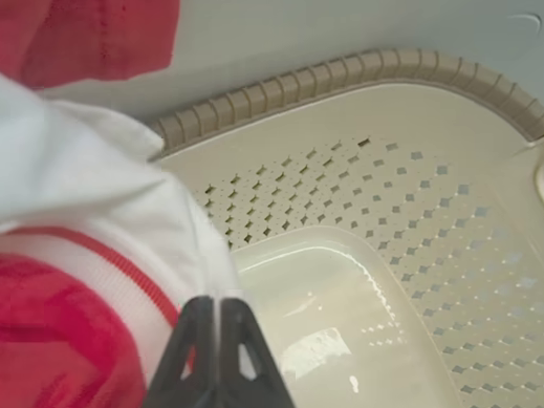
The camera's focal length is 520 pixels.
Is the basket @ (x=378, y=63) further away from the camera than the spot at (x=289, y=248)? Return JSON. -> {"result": false}
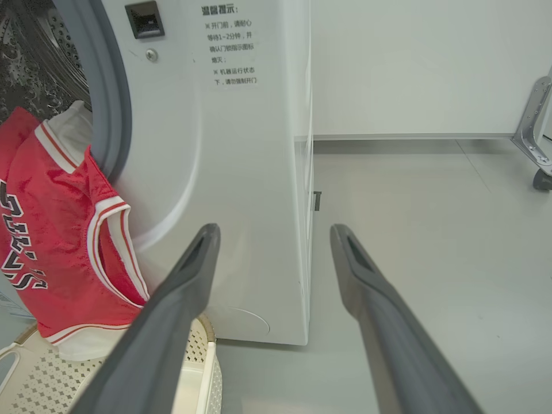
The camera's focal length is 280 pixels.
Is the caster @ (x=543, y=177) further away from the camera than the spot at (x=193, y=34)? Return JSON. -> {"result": true}
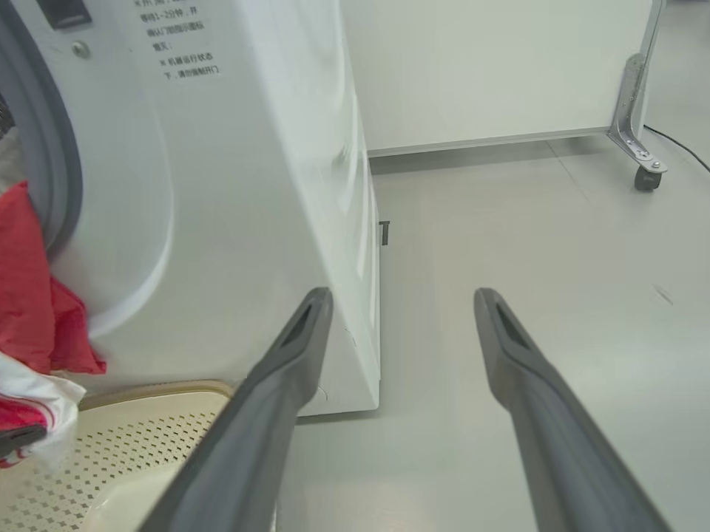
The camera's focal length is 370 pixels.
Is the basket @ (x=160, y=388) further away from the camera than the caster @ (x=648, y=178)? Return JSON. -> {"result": false}
